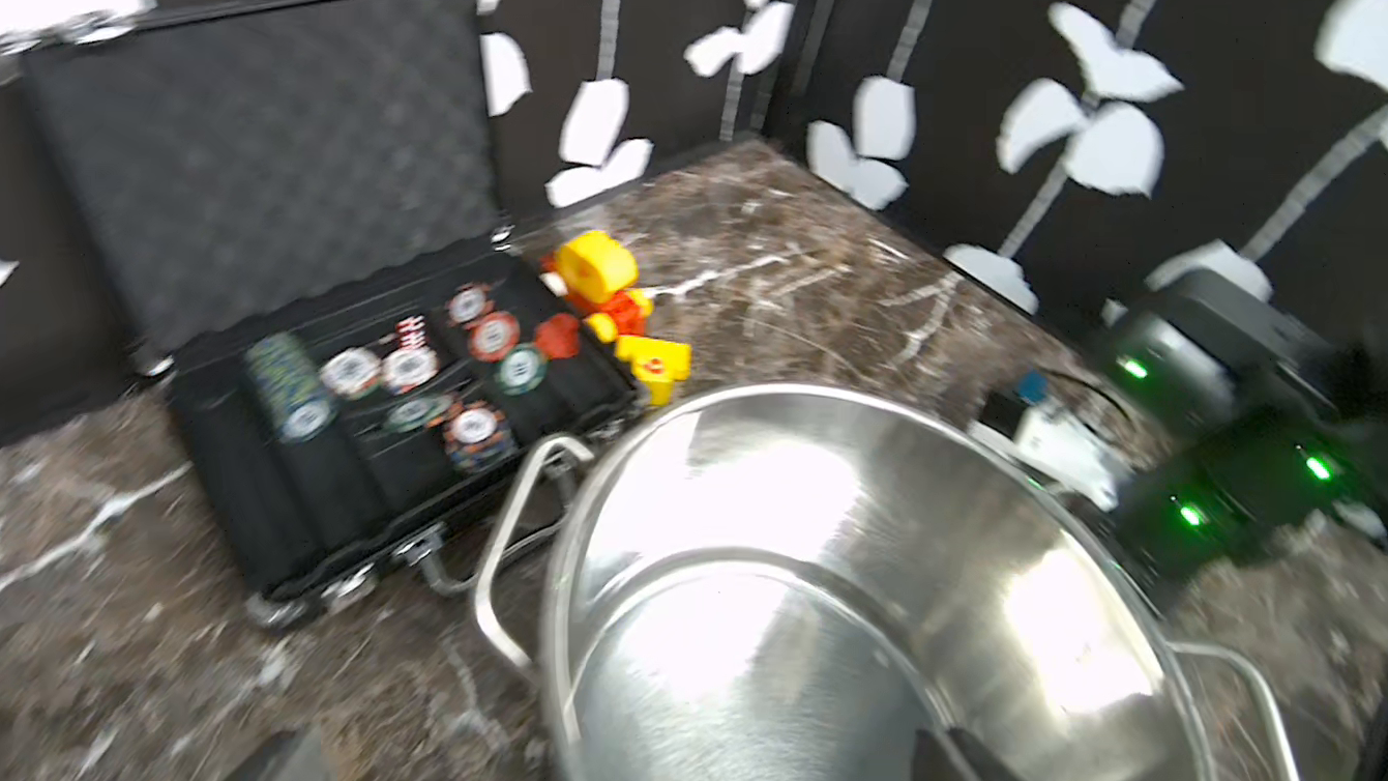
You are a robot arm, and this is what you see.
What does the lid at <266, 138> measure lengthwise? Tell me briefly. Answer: Best guess, 279 mm.
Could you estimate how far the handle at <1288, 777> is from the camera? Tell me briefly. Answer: 252 mm.
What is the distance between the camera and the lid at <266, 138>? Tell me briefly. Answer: Roughly 473 mm.
